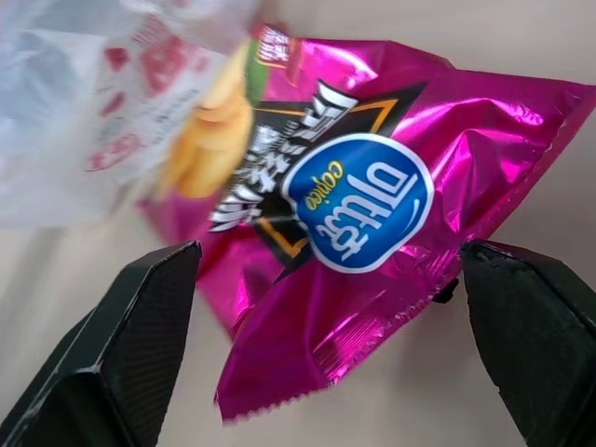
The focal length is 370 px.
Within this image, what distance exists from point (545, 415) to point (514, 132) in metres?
0.065

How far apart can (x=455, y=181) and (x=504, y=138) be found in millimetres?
16

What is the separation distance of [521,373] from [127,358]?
0.075m

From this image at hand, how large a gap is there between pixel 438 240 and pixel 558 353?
1.61 inches

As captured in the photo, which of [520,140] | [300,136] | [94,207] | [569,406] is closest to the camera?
[569,406]

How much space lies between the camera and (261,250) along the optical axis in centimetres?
12.8

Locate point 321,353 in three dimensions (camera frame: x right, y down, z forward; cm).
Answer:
(0.8, 3.7, 10.5)

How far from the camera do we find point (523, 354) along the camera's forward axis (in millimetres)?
72

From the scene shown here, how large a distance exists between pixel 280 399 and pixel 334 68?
0.116 meters

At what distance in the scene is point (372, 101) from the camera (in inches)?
4.65

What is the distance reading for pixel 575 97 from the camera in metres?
0.089

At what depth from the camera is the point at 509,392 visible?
0.074 m

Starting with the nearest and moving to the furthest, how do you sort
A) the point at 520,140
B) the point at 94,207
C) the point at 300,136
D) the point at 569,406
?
the point at 569,406, the point at 520,140, the point at 300,136, the point at 94,207

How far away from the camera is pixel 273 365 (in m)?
0.109

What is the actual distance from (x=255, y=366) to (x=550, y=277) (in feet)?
0.264

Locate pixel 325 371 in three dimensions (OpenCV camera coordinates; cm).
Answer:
(0.9, 4.2, 10.4)

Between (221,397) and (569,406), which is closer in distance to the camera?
(569,406)

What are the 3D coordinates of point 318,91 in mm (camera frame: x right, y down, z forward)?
(10, -48, 134)

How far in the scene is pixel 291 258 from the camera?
119 millimetres

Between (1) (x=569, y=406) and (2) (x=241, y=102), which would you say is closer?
(1) (x=569, y=406)

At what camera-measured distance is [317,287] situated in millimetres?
111

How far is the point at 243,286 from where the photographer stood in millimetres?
128
